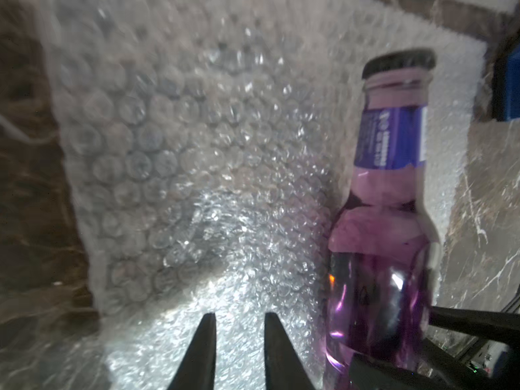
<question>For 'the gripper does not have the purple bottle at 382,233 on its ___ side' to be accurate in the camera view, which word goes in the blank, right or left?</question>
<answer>left</answer>
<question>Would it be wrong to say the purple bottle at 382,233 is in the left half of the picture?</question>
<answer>yes</answer>
